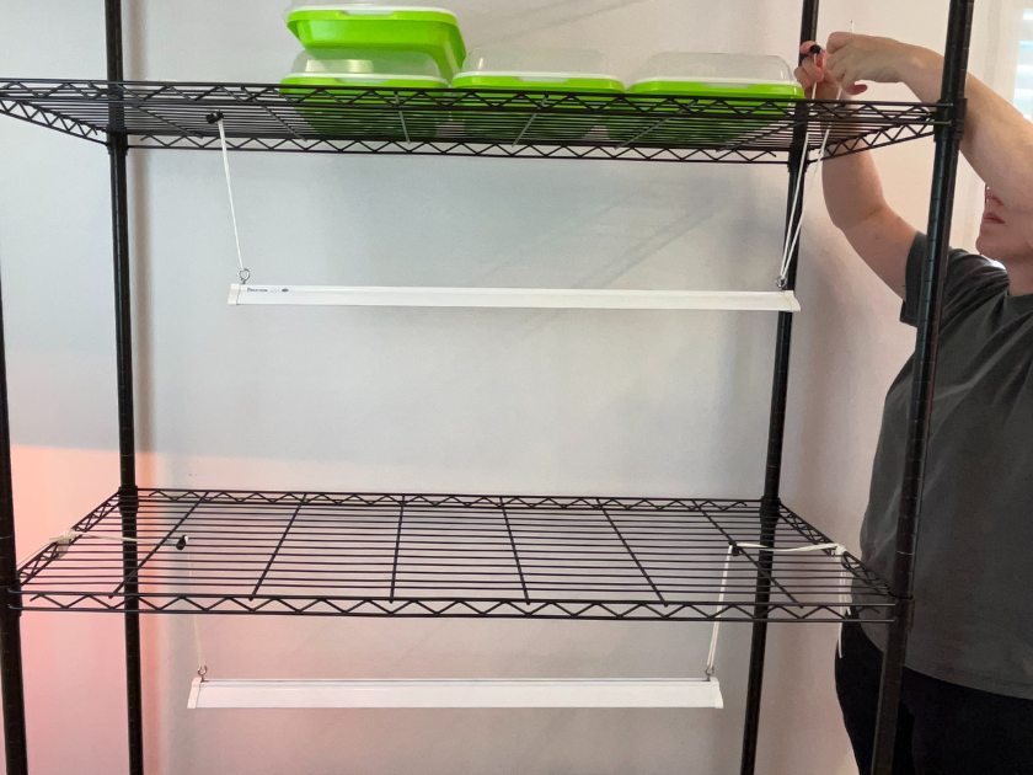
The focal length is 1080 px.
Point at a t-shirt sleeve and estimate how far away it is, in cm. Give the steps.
Position in the image: (956, 283)
Endpoints: (905, 288), (1007, 276)
Size in the image = √((1007 − 905)² + (288 − 276)²) = 103 px
Physical size ≈ 13.0 cm
Distance from the camera = focal length × physical size / size in the image = 1080 × 13.0 / 103 = 136.3 cm
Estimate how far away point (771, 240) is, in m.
1.577
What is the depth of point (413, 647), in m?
1.647
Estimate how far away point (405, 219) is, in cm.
154.1
